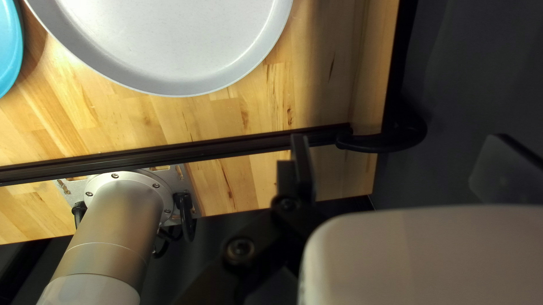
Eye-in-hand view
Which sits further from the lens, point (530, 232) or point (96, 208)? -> point (96, 208)
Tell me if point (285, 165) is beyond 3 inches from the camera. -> yes
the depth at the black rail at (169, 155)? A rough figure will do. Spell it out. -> sixteen inches
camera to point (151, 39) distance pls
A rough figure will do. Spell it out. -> thirteen inches
